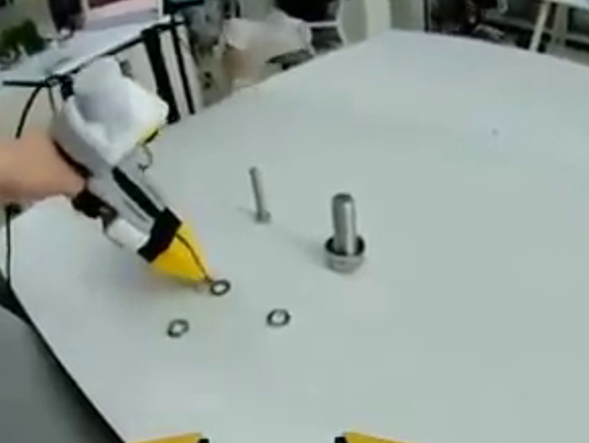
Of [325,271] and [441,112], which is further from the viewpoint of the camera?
[441,112]

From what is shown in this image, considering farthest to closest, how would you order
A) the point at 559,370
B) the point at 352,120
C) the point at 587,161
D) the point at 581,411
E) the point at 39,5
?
the point at 39,5 → the point at 352,120 → the point at 587,161 → the point at 559,370 → the point at 581,411

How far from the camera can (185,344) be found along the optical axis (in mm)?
327

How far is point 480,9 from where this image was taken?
13.751 ft

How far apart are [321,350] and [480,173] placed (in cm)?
31.2

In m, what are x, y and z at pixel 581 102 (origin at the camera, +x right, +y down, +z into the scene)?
(0.550, -0.232, 0.663)

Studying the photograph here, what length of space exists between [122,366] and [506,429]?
11.48 inches

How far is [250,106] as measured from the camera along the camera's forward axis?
2.470 feet

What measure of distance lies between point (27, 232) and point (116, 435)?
1.190ft

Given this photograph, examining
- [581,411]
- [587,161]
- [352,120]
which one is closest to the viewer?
[581,411]

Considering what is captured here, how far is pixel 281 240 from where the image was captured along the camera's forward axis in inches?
16.66

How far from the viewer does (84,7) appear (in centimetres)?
84.3

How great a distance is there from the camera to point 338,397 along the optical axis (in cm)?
27.5

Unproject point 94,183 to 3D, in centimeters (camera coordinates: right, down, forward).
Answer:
(-15.2, -3.1, 30.3)

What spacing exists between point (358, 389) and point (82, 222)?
1.327 ft

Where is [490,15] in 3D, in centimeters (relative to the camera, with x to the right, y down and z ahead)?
(235.4, -244.2, 429.1)

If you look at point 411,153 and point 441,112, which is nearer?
point 411,153

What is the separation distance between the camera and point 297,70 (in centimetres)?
90.8

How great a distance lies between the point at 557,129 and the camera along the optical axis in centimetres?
57.5

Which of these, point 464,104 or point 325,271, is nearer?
point 325,271

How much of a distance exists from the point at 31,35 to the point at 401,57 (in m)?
2.774

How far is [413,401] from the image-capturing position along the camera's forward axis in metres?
0.265

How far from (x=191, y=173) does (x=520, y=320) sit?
437mm
